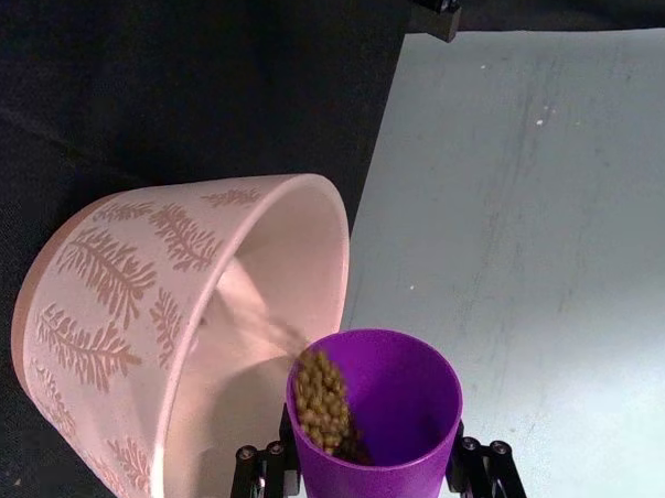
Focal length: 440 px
the depth at the spot at pixel x=19, y=117? Answer in mm. Roughly is fine. Answer in a sentence. Answer: Its depth is about 129 millimeters.
Out of the spot at pixel x=39, y=420 and the spot at pixel x=649, y=290, which is closer in? Tell me briefly. Answer: The spot at pixel x=39, y=420.
Which one is less deep in the scene, the spot at pixel x=458, y=51 or the spot at pixel x=579, y=300? Answer in a sentence. Answer: The spot at pixel x=579, y=300 is nearer.
What's the camera depth reading for the spot at pixel x=392, y=147? Answer in mm. Roughly is fine. Tell me briefly. Answer: Close to 777 millimeters.
In this picture, how far from the camera is the spot at pixel x=442, y=220? Answer in mm. Roughly is fine. Answer in a sentence. Answer: It's roughly 734 millimeters from the lens.
What's the straight distance from the spot at pixel x=649, y=290 over to the spot at pixel x=442, y=220? Answer in mm. Roughly is fine. Tell me briefly. Answer: Around 323 millimeters, point to point.
The spot at pixel x=19, y=117 and the spot at pixel x=392, y=147: distance? Answer in mm. Roughly is fine. Tell me briefly. Answer: Estimated: 692 millimeters.
